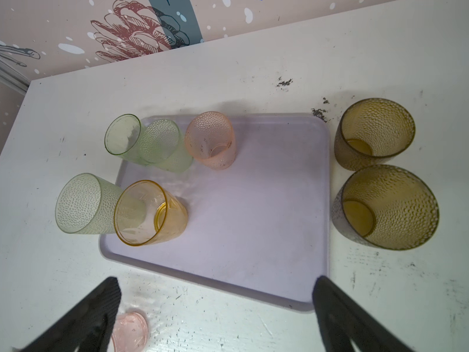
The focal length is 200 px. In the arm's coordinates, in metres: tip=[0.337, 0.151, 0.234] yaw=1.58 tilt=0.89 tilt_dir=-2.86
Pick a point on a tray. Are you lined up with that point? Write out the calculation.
Tray: at (251, 246)
Going straight down, the gripper lands at: (262, 265)
Gap right in the image ≈ -0.014 m
Gap up in the image ≈ 0.025 m
Image right, in the arm's axes = (cos(yaw), sin(yaw)) = (cos(1.58), sin(1.58)) = (-0.009, 1.000)
Image up, in the arm's axes = (-sin(yaw), cos(yaw)) = (-1.000, -0.009)
Move = gap right · image right + gap up · image up = -0.014 · (-0.009, 1.000) + 0.025 · (-1.000, -0.009) = (-0.025, -0.014) m
New position = tip + move = (0.337, 0.151) + (-0.025, -0.014) = (0.312, 0.137) m
Distance to move = √((-0.025)² + (-0.014)²) = 0.029 m
Lined up (within 0.02 m)? 0.029 ≥ 0.02, so no
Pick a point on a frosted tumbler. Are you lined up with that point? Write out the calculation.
Frosted tumbler: at (87, 198)
Going straight down, the gripper lands at: (262, 265)
Gap right in the image ≈ -0.264 m
Gap up in the image ≈ 0.096 m
Image right, in the arm's axes = (cos(yaw), sin(yaw)) = (cos(1.58), sin(1.58)) = (-0.009, 1.000)
Image up, in the arm's axes = (-sin(yaw), cos(yaw)) = (-1.000, -0.009)
Move = gap right · image right + gap up · image up = -0.264 · (-0.009, 1.000) + 0.096 · (-1.000, -0.009) = (-0.094, -0.265) m
New position = tip + move = (0.337, 0.151) + (-0.094, -0.265) = (0.243, -0.114) m
Distance to move = √((-0.094)² + (-0.265)²) = 0.281 m
Lined up (within 0.02 m)? 0.281 ≥ 0.02, so no
